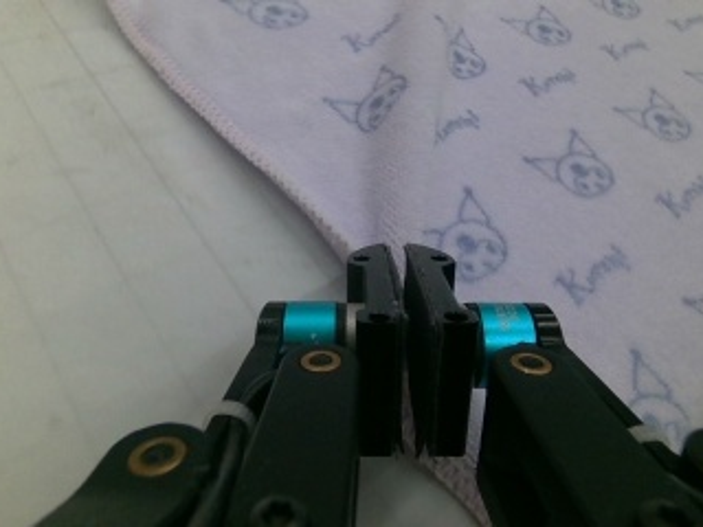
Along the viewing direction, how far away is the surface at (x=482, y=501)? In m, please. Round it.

0.08 metres

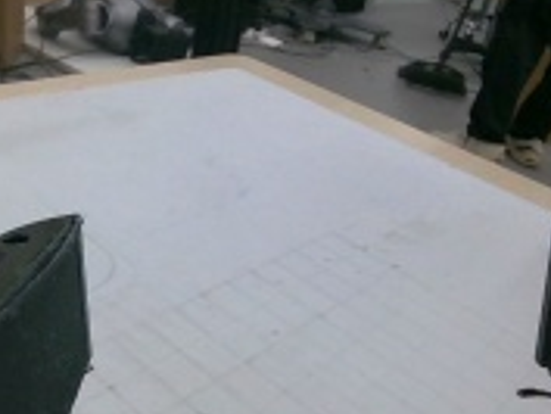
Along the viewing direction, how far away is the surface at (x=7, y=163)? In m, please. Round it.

0.42 metres

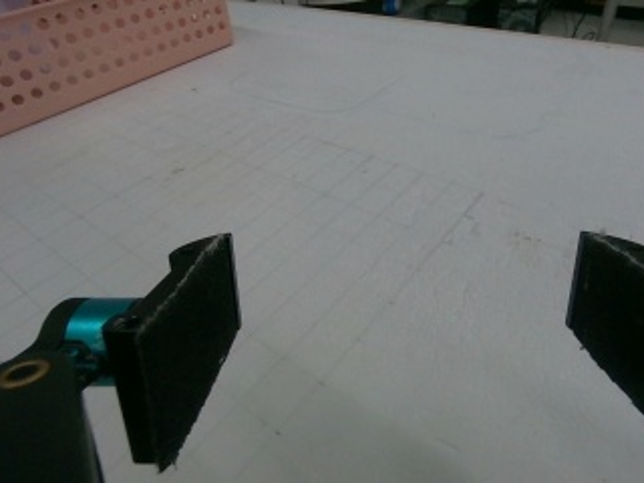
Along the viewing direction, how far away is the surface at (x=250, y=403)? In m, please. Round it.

0.17 metres

